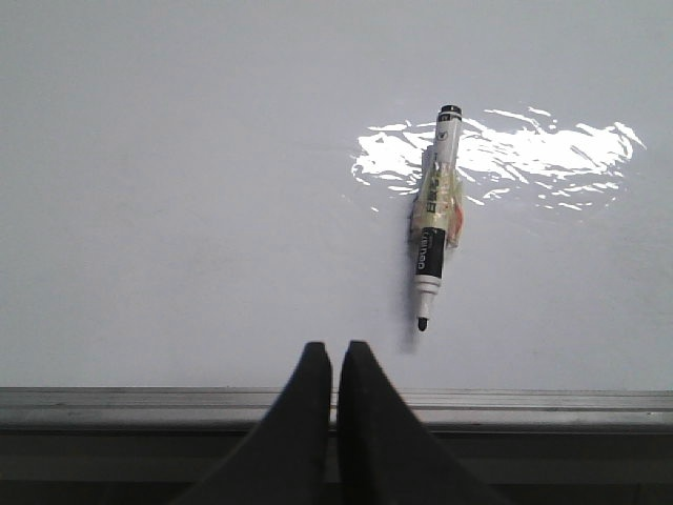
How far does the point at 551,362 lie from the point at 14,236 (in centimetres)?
30.6

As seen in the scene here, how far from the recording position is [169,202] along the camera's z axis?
300 mm

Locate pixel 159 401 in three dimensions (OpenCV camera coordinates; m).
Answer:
(-0.089, 0.085, 0.260)

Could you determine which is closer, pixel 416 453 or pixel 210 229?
pixel 416 453

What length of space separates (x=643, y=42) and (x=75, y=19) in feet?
1.246

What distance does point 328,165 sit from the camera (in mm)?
314

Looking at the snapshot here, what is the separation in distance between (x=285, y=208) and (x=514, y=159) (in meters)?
0.147

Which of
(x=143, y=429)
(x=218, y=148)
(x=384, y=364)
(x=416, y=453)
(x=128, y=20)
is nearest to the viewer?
(x=416, y=453)

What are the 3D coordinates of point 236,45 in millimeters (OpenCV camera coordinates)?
(-66, -120, 338)

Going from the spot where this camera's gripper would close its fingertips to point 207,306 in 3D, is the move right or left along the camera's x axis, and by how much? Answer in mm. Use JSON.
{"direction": "left", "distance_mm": 70}

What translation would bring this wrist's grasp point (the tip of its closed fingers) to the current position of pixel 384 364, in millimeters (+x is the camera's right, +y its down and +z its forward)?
(26, 39, 163)

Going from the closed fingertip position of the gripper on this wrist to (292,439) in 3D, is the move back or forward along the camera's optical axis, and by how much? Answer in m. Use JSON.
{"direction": "back", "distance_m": 0.041}

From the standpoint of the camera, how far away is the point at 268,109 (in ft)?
1.063

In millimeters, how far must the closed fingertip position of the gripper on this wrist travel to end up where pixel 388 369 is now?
170

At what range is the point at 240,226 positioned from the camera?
0.298m

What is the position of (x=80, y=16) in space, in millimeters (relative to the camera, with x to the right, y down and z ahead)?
(-166, -139, 338)

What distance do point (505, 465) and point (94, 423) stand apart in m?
0.212

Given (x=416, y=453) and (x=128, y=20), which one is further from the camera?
(x=128, y=20)

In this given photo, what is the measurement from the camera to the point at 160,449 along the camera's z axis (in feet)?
0.858

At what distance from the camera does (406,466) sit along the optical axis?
0.070 meters

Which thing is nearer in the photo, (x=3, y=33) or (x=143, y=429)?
(x=143, y=429)

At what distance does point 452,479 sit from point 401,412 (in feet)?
0.059

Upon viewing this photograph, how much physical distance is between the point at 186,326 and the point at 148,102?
0.141 m

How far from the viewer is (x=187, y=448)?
0.262 meters

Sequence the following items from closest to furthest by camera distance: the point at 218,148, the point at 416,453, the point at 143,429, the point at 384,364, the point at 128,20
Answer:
the point at 416,453
the point at 143,429
the point at 384,364
the point at 218,148
the point at 128,20

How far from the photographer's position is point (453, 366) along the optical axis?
28.6 cm

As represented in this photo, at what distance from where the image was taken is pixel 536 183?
324mm
